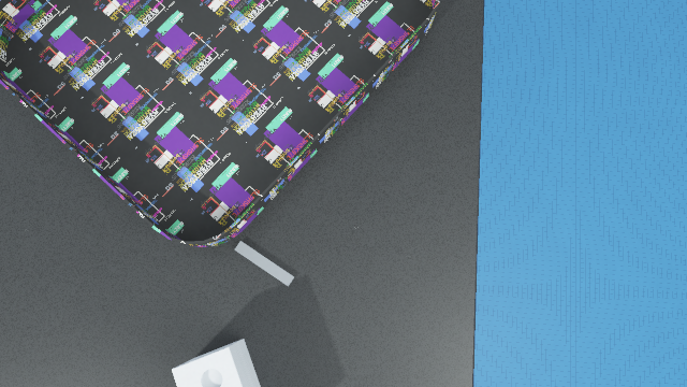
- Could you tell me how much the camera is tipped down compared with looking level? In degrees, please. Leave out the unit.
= 81
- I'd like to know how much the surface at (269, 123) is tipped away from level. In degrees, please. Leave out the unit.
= 0
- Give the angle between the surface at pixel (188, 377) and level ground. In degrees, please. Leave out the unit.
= 0
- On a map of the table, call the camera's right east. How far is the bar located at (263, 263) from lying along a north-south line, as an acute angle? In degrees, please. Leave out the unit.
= 59
